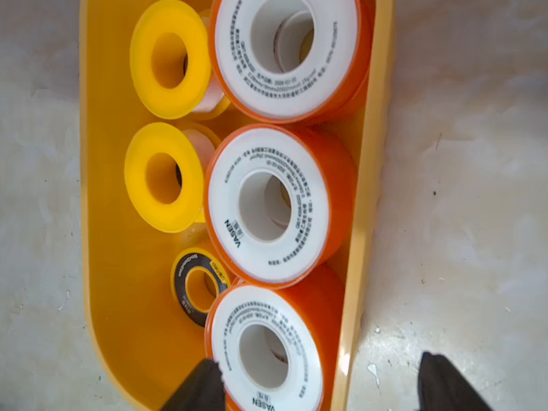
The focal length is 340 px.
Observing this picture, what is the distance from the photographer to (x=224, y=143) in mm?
172

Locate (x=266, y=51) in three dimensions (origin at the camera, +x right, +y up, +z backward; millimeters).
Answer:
(-2, 68, -159)

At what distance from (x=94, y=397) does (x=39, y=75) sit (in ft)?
0.936

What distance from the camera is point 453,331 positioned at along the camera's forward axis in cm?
17.6

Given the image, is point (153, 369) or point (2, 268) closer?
point (153, 369)

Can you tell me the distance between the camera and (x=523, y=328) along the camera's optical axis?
0.157 metres

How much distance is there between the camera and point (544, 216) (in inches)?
5.68

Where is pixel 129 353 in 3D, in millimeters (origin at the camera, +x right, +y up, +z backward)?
(-84, -81, -226)

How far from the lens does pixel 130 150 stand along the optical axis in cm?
21.4

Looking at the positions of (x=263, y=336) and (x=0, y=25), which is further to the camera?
(x=0, y=25)

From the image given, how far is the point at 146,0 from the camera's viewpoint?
8.03 inches

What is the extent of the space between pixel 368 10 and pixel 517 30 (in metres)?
0.072

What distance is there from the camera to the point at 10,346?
0.443 m

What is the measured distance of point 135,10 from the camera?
0.204 metres

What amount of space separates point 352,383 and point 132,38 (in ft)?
0.757

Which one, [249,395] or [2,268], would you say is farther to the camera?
[2,268]

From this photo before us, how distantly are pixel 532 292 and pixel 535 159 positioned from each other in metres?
0.060

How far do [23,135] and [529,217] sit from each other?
1.393 feet

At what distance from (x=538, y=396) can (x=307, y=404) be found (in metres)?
0.115

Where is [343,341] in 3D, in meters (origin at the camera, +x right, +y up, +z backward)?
(0.029, -0.050, -0.138)

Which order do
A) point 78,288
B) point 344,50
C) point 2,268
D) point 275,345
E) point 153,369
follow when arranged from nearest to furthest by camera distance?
point 344,50 → point 275,345 → point 153,369 → point 78,288 → point 2,268

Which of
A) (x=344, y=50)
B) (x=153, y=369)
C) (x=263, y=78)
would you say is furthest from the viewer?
(x=153, y=369)

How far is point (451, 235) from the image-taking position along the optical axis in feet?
0.552
